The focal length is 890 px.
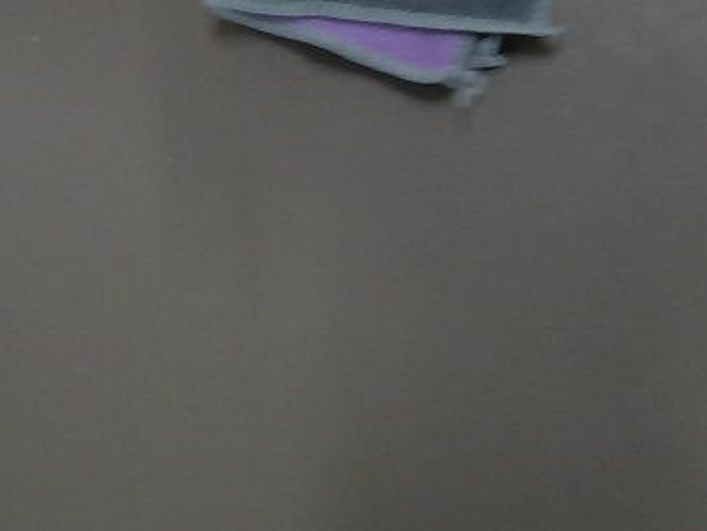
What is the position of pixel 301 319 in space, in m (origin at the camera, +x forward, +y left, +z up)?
(0.330, 0.019, -0.020)

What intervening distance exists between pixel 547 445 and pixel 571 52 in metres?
0.137

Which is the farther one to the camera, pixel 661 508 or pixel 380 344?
pixel 380 344

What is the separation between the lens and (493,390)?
12.16 inches

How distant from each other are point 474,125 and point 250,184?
88 millimetres

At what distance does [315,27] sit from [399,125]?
0.049m

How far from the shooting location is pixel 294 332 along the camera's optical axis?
1.083ft

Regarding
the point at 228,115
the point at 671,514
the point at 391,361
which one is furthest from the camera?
the point at 228,115

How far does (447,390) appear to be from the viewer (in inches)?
12.32

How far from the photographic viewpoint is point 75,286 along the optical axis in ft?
1.169

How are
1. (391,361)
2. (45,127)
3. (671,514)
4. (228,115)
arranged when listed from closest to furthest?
(671,514) < (391,361) < (228,115) < (45,127)

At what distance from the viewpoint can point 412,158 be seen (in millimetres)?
323

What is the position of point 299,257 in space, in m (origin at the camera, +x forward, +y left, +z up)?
(0.332, 0.020, 0.003)

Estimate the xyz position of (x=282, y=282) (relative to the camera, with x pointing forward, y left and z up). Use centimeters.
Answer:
(33.3, 2.6, -0.6)

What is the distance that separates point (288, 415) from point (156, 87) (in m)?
0.140

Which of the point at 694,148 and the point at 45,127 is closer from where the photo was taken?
the point at 694,148

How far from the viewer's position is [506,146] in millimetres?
314

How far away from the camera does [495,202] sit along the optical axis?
31.3 centimetres

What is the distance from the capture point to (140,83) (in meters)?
0.355

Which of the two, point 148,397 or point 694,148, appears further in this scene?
point 148,397

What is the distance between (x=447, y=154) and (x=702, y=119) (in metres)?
0.088

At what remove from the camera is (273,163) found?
1.107 feet

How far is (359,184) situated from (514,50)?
75 millimetres
